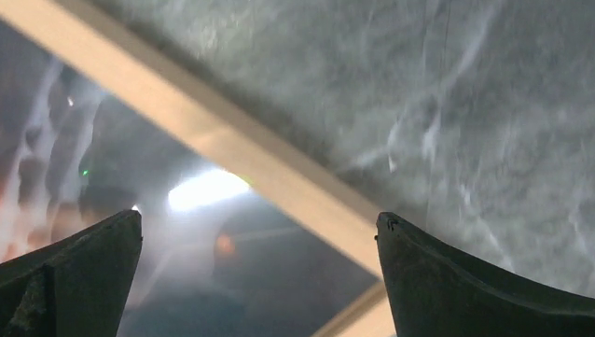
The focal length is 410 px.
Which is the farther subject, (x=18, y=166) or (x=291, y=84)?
(x=18, y=166)

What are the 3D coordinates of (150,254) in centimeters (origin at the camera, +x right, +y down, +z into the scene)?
(-8.5, 5.0, 22.9)

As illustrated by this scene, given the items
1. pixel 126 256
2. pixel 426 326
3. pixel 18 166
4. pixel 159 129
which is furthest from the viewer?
pixel 18 166

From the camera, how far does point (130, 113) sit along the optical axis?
184mm

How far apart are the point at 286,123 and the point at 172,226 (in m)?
0.089

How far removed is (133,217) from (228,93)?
0.238 feet

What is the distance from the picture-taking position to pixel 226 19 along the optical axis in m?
0.168

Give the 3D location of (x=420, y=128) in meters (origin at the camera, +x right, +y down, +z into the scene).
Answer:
(0.053, -0.017, 0.179)

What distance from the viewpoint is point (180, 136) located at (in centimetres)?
18.0

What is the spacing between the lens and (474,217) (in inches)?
7.68

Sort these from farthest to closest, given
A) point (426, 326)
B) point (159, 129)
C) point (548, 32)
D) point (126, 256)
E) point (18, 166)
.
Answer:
point (18, 166)
point (159, 129)
point (548, 32)
point (126, 256)
point (426, 326)

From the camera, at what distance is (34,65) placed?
0.188 metres

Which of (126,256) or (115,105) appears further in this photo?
(115,105)

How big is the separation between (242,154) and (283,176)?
20 mm

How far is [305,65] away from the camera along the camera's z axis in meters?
0.173

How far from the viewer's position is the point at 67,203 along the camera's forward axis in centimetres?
22.5

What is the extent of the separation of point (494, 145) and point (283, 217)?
0.336ft

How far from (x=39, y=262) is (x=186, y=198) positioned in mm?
121

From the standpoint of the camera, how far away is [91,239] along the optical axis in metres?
0.107

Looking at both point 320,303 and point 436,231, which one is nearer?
point 436,231

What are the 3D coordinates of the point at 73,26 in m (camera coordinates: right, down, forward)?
(-0.092, -0.058, 0.160)

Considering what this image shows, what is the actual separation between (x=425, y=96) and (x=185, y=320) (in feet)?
0.633

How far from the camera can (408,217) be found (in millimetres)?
200
